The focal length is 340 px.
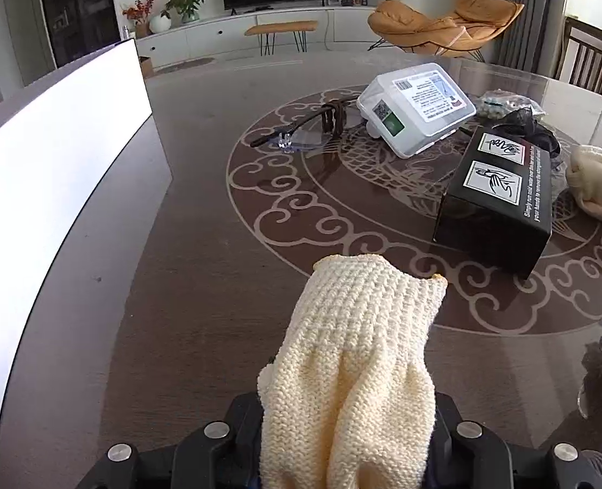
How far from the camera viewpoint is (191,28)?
2.262 metres

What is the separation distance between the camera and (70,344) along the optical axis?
144mm

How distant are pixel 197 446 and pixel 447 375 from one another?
0.100 meters

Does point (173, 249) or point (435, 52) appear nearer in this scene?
point (173, 249)

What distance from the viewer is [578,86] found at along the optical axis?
4.978 ft

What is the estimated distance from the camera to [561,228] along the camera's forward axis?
174 millimetres

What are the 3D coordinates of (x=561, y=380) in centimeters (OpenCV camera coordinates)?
(11.6, 5.8, 10.7)

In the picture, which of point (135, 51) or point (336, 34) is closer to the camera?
point (135, 51)

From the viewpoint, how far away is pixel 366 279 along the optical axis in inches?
4.21

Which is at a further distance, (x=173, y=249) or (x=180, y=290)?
(x=173, y=249)

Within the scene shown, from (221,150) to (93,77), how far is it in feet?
0.470

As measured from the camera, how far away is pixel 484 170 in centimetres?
16.1

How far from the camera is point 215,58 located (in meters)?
2.436

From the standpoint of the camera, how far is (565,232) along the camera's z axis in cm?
17.1

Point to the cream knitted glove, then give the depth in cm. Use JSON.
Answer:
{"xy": [347, 393], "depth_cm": 8.0}

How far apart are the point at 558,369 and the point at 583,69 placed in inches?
100.16

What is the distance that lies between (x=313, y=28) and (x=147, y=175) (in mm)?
2188

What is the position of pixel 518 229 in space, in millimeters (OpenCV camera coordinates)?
(102, -10, 134)
